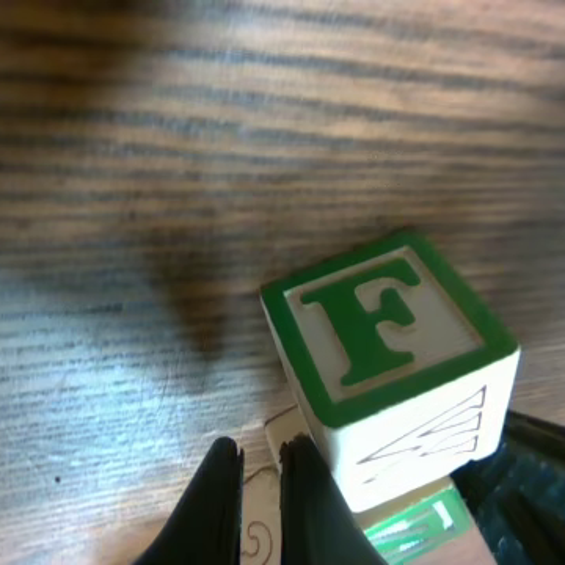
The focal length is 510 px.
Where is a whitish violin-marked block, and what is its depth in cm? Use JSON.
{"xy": [397, 350], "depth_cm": 7.5}
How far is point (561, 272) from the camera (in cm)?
11.2
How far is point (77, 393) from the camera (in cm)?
9.1
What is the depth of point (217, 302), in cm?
8.7
